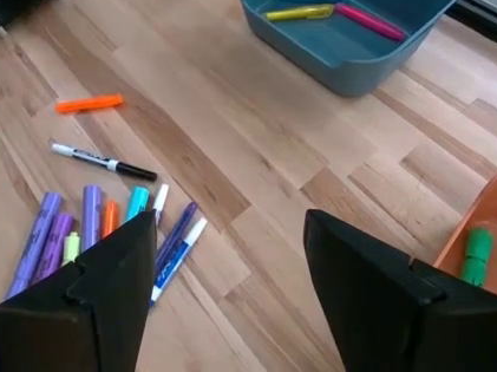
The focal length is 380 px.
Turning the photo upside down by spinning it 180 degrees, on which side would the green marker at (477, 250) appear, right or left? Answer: Left.
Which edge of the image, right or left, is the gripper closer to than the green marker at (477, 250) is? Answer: Left.
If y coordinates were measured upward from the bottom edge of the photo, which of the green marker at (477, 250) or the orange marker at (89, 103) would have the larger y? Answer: The orange marker.
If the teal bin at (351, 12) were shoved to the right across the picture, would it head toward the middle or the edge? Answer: The edge.
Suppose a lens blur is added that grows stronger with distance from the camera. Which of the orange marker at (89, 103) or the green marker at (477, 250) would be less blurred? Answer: The green marker.
